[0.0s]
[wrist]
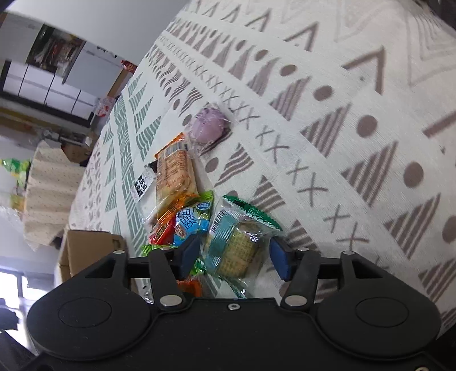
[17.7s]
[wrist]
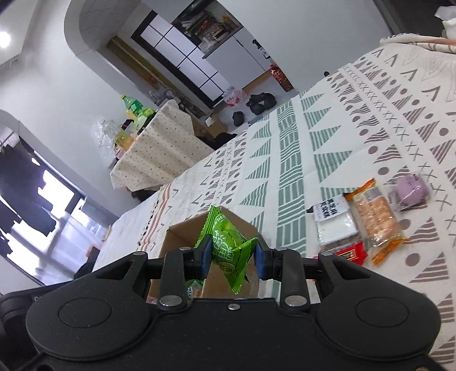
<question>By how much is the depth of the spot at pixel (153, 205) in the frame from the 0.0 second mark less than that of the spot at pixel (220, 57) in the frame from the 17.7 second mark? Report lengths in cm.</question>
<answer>206.0 centimetres</answer>
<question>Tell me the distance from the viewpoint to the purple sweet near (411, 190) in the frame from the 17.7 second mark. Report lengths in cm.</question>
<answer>17.5 centimetres</answer>
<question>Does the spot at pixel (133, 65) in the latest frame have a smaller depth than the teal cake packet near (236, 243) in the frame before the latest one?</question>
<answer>No</answer>
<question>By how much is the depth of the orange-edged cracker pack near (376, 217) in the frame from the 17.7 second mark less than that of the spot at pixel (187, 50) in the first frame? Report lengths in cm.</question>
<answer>11.4 centimetres</answer>
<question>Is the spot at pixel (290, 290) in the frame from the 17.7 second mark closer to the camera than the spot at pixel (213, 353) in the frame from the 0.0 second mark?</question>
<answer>No</answer>
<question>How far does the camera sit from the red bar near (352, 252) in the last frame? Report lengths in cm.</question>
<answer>19.7 centimetres</answer>
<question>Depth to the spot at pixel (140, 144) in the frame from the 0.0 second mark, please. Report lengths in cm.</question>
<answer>33.1 centimetres</answer>
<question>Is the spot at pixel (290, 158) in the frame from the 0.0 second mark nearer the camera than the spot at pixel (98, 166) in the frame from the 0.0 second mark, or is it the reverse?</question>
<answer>The spot at pixel (290, 158) in the frame from the 0.0 second mark</answer>
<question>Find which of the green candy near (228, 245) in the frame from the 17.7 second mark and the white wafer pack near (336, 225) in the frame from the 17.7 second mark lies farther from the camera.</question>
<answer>The white wafer pack</answer>
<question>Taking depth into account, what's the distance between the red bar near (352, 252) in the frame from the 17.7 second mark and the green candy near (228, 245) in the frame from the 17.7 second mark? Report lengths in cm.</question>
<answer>15.4 centimetres</answer>
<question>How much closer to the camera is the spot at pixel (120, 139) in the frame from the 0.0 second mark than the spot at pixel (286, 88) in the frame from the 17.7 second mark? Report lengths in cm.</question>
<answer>128.5 centimetres</answer>
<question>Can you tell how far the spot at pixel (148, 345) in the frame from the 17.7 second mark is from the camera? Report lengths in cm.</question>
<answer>3.8 centimetres</answer>
